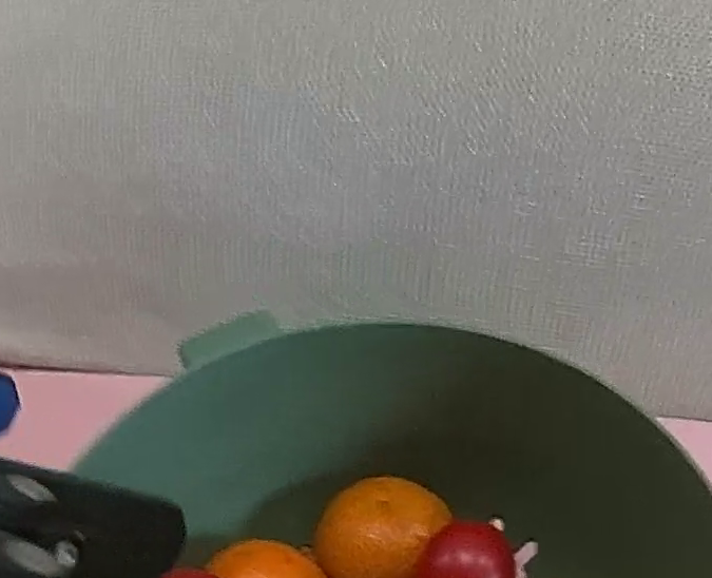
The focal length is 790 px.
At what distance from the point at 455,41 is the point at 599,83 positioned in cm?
5.9

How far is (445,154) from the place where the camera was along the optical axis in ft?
1.045

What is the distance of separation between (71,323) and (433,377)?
20.8cm

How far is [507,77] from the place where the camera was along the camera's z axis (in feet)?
1.007

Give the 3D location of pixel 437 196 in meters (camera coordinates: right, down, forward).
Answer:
(0.032, -0.038, 0.323)

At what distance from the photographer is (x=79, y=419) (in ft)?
1.159

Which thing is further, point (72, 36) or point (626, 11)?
point (72, 36)

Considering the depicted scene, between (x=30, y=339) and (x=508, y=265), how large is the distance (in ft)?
0.784

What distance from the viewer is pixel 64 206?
1.173ft

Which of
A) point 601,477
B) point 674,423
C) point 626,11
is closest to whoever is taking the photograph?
point 601,477

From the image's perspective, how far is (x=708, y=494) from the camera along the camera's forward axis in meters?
0.189

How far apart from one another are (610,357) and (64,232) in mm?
256

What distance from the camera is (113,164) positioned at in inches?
13.67

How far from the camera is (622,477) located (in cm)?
21.9

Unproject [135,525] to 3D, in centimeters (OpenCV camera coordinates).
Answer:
(-3.6, 3.7, 12.0)

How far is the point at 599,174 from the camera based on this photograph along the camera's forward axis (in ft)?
1.010

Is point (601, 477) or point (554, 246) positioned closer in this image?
point (601, 477)

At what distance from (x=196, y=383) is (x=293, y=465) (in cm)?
4.8

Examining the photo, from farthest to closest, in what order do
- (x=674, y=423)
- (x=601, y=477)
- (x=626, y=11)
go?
(x=674, y=423) → (x=626, y=11) → (x=601, y=477)

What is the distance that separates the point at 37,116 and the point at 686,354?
0.313 m

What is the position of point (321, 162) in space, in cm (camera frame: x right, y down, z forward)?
(-1.5, -5.3, 32.9)

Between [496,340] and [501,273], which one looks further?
[501,273]

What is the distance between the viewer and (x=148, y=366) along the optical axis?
0.374 m
